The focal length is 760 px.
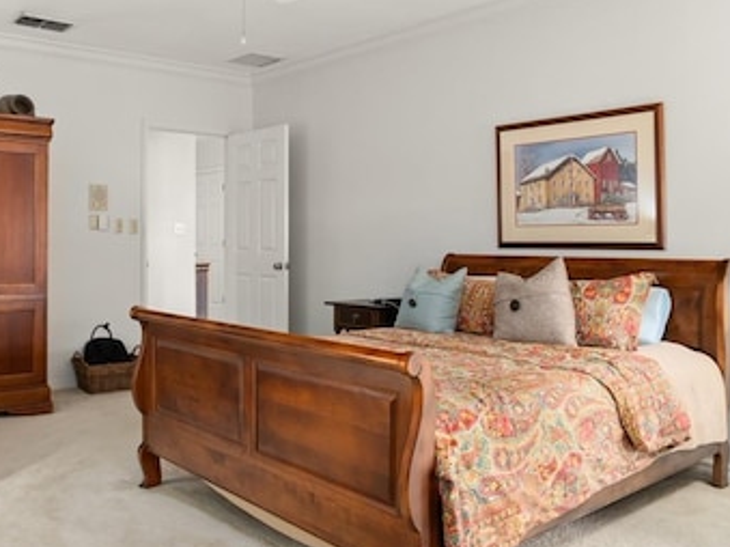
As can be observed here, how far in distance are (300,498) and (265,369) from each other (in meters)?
0.47

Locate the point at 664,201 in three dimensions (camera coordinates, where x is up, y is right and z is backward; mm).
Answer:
(379, 1521, -4155)

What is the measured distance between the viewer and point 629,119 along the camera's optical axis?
4.25m

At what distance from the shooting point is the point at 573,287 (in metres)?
4.08

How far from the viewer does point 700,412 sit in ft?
11.9

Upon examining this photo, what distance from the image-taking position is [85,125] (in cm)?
562

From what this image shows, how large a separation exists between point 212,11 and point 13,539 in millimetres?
3370

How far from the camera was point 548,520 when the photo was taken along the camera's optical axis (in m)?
2.70

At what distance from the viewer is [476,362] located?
3.27 meters

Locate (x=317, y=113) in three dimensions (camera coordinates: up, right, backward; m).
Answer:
(1.30, -0.39, -6.09)

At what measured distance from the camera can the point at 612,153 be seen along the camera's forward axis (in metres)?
4.33

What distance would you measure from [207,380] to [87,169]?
3.20 meters

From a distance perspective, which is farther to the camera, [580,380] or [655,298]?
[655,298]

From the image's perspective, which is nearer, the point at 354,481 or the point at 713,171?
the point at 354,481

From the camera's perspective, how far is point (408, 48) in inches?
211

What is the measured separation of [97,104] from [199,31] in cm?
110

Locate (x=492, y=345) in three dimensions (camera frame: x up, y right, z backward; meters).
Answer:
(-0.34, 0.60, -3.79)

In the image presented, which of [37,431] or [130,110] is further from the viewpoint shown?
[130,110]

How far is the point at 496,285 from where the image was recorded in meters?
4.17

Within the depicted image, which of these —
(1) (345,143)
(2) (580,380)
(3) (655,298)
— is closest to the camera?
(2) (580,380)

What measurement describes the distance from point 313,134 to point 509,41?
1891mm

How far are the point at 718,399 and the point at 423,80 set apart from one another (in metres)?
2.70

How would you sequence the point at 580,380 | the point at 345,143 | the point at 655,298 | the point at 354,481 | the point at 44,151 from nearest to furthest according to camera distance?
the point at 354,481 < the point at 580,380 < the point at 655,298 < the point at 44,151 < the point at 345,143
